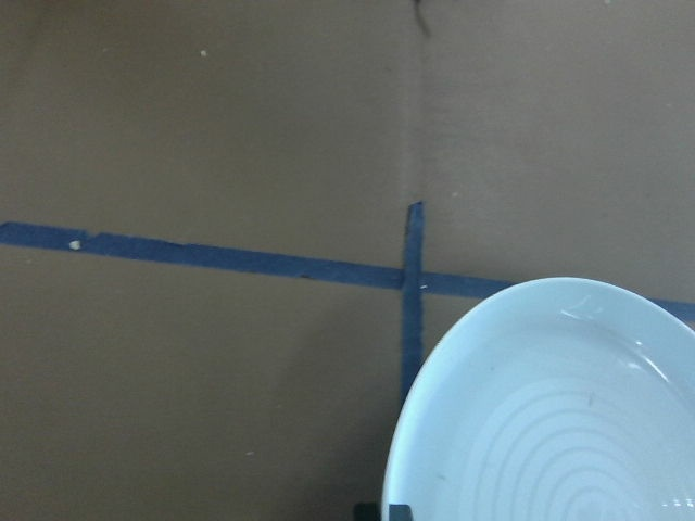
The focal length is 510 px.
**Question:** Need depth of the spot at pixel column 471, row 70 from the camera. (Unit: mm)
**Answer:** Approximately 280 millimetres.

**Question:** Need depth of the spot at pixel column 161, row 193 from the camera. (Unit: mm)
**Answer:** Approximately 213 millimetres.

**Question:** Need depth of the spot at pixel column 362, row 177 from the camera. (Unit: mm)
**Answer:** Approximately 238 millimetres.

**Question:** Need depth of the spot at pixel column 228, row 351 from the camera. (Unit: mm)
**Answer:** Approximately 194 millimetres.

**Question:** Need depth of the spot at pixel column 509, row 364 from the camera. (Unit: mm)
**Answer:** Approximately 200 millimetres.

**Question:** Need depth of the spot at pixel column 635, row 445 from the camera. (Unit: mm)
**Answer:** Approximately 207 millimetres.

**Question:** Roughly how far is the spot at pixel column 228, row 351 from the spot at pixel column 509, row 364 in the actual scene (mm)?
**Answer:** Approximately 110 millimetres.

